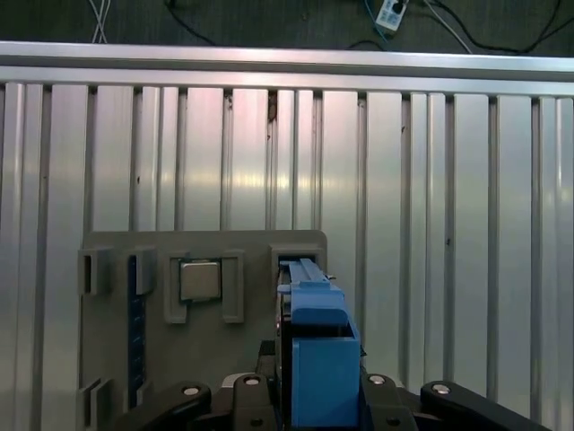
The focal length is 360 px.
**Question:** How far does the camera sit from the processor chip near column 202, row 279?
**Answer:** ~29.4 cm

**Question:** What depth does the camera see pixel column 218, row 34 at?
**Answer:** ~116.4 cm

**Question:** Please give distance of the processor chip near column 202, row 279 from pixel column 392, row 238.
**Answer:** ~16.9 cm

**Question:** How far off is pixel column 333, row 132 from whoever took this picture?
**Answer:** ~31.8 cm

**Question:** Depth estimate for pixel column 70, row 343, please.
**Answer:** ~30.6 cm

**Question:** Between pixel column 500, row 66 and pixel column 70, row 343, how far is it?
**Answer:** ~45.4 cm

